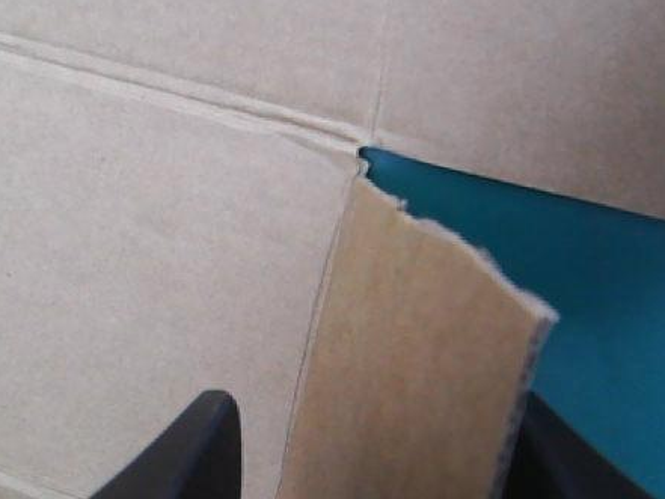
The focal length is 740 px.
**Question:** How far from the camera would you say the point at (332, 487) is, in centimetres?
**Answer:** Around 12.5 cm.

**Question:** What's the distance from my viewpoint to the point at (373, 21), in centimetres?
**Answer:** I'd estimate 14.7 cm.

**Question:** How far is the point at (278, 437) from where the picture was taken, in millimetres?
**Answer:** Approximately 179 mm.

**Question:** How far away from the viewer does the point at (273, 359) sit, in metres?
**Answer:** 0.174 m from the camera.

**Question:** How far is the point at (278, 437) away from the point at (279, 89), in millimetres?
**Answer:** Best guess: 82 mm.

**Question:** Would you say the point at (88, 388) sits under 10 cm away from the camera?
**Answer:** no

